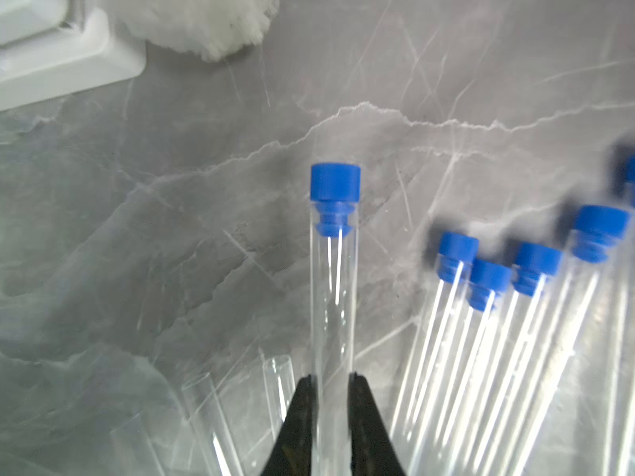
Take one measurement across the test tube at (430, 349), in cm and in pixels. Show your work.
Physical span ≈ 1.8 cm
Endpoints: (413, 345), (450, 354)
Span in pixels = sqrt((450 - 413)^2 + (354 - 345)^2) = 38 px
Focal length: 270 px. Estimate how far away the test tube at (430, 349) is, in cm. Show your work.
Distance from the camera = focal length * physical span / span in pixels = 270 * 1.8 / 38 = 12.8 cm
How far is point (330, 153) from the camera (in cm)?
13.7
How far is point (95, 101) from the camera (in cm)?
16.7
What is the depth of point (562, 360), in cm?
11.9
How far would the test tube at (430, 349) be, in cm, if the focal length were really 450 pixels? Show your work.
Distance from the camera = focal length * physical span / span in pixels = 450 * 1.8 / 38 = 21.3 cm
